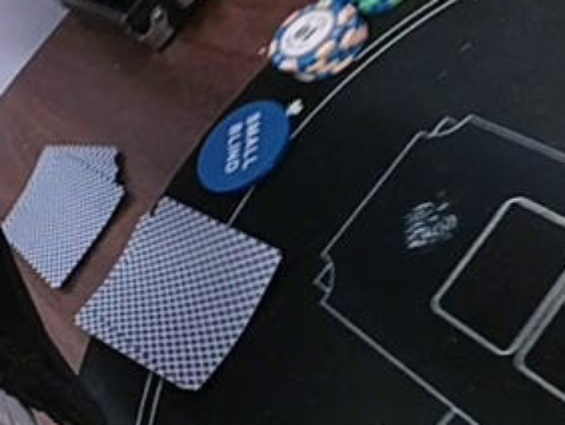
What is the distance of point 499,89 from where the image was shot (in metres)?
0.240

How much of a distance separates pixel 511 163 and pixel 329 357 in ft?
0.293

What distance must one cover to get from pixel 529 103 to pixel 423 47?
0.061 m

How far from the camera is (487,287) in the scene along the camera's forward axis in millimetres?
203

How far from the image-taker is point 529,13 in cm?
25.1

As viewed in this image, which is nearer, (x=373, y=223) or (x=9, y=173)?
(x=373, y=223)

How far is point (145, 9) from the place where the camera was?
0.387 metres

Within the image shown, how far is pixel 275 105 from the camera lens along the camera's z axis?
30.3 cm

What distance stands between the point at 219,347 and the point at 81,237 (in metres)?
0.127

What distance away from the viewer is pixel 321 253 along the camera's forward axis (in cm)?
24.8

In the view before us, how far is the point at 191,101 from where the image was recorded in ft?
1.165

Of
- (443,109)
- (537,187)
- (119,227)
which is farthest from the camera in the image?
(119,227)

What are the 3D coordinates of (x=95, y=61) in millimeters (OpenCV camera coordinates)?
(-130, -105, 453)

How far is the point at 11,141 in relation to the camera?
1.527 ft

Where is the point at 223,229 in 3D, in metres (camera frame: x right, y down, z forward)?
(-0.024, 0.007, 0.276)

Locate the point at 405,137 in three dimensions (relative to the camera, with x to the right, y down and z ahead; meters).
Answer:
(0.047, -0.028, 0.255)

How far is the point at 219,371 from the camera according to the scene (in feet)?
0.802

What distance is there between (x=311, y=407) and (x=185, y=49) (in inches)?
9.62

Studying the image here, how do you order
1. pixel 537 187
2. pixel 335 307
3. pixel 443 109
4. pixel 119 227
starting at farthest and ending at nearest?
pixel 119 227 → pixel 443 109 → pixel 335 307 → pixel 537 187

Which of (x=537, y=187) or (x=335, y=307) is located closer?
(x=537, y=187)

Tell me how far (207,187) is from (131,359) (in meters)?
0.082

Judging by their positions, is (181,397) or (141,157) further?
(141,157)

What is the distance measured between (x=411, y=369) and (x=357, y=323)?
27mm
